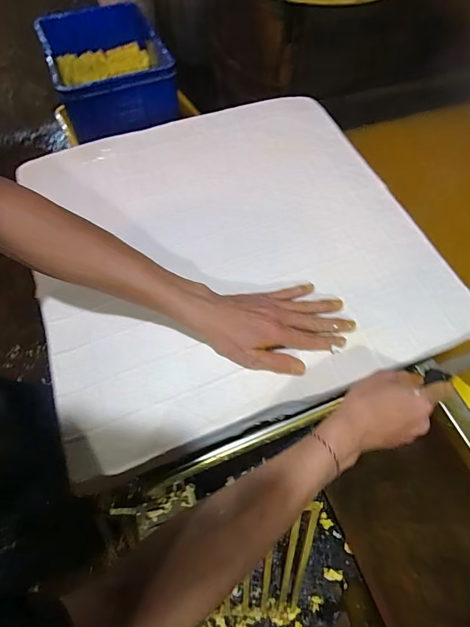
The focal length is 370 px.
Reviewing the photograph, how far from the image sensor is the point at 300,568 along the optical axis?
1123 millimetres

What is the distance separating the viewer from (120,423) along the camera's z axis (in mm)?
402

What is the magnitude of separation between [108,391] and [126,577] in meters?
0.187

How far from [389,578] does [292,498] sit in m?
0.819

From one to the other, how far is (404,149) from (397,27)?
1.031 ft

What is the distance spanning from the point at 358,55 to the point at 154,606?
109.0 centimetres

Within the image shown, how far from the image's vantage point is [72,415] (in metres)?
0.406

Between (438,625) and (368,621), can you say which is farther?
(368,621)

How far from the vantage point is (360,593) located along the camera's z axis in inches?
43.46

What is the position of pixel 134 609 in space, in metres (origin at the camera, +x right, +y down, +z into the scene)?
(-0.071, 0.211, 0.261)

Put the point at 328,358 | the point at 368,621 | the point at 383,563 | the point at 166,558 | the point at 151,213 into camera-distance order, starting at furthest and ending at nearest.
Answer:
the point at 368,621, the point at 383,563, the point at 151,213, the point at 328,358, the point at 166,558

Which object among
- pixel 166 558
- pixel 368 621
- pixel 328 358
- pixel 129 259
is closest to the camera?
pixel 166 558

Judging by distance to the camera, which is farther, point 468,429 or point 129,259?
point 468,429

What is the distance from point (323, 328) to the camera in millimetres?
433

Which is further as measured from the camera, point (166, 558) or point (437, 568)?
point (437, 568)

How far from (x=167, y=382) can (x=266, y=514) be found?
0.593 ft

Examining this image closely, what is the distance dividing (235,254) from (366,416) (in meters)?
0.270

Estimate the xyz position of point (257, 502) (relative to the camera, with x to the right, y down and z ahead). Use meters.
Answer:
(0.019, 0.157, 0.304)

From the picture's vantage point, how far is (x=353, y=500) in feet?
2.987

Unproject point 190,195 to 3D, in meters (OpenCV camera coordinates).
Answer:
(-0.068, -0.181, 0.565)

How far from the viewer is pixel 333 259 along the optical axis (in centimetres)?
49.1

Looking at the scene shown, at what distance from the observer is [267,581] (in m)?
1.110

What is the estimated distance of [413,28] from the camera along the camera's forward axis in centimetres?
82.0
